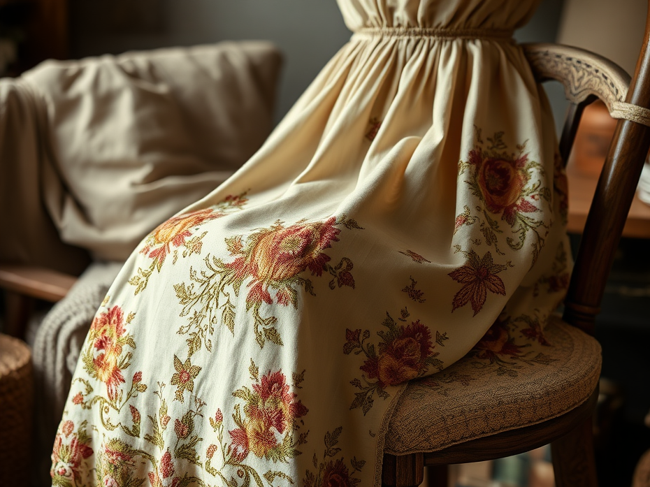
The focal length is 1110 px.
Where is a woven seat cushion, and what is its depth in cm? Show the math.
Position in the image: (497, 389)
Opposite edges: (387, 434), (600, 346)
Apparent span = √((600 - 387)² + (434 - 346)²) = 230 px
True span ≈ 32.4 cm
Distance = focal length · true span / apparent span = 1110 · 32.4 / 230 = 156.4 cm
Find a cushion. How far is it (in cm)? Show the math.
Position in the image: (148, 134)
Opposite edges: (45, 198), (279, 54)
Apparent span = √((279 - 45)² + (198 - 54)²) = 275 px
True span ≈ 56.1 cm
Distance = focal length · true span / apparent span = 1110 · 56.1 / 275 = 226.4 cm
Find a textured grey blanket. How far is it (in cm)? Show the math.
Position in the image: (62, 357)
Opposite edges: (34, 483), (90, 265)
Apparent span = √((90 - 34)² + (483 - 265)²) = 225 px
True span ≈ 42.2 cm
Distance = focal length · true span / apparent span = 1110 · 42.2 / 225 = 208.2 cm
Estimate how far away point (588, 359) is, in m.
1.650
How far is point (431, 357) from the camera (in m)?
1.582
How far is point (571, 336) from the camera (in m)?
1.714
